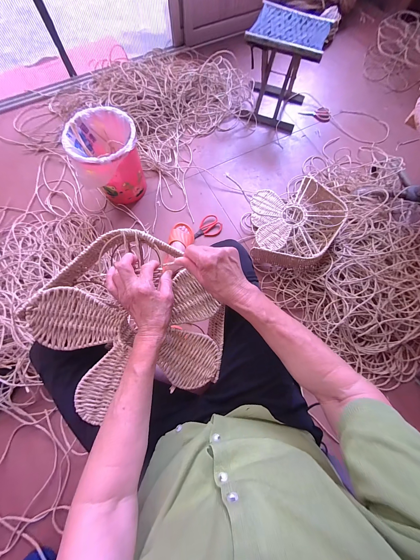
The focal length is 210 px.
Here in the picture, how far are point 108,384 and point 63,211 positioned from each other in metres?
0.844

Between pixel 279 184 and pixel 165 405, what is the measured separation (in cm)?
98.9

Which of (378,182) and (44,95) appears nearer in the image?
(378,182)

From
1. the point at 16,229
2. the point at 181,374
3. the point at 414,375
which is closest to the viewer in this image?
the point at 181,374

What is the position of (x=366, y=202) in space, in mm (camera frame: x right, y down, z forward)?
(634, -313, 857)

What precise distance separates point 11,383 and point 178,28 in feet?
5.720

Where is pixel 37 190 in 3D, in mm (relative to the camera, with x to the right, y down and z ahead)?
(-768, -400, 943)

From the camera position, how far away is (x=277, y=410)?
1.225 ft

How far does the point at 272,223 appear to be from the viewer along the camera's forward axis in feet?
2.601

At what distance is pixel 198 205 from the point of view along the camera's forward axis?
0.947 metres

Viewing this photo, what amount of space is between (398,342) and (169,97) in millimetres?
1409

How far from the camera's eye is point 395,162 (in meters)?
0.880

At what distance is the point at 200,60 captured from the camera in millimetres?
1159

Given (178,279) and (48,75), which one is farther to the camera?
(48,75)

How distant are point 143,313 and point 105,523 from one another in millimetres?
240

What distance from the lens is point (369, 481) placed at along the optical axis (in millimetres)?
202

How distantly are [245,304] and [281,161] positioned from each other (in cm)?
96.7

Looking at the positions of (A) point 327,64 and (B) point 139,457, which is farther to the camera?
(A) point 327,64

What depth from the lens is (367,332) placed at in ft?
2.416

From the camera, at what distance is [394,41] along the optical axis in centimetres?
105.3

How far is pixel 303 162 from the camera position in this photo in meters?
1.012

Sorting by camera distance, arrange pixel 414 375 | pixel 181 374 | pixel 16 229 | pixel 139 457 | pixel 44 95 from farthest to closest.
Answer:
pixel 44 95, pixel 16 229, pixel 414 375, pixel 181 374, pixel 139 457

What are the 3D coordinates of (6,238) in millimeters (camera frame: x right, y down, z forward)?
(-795, -162, 826)
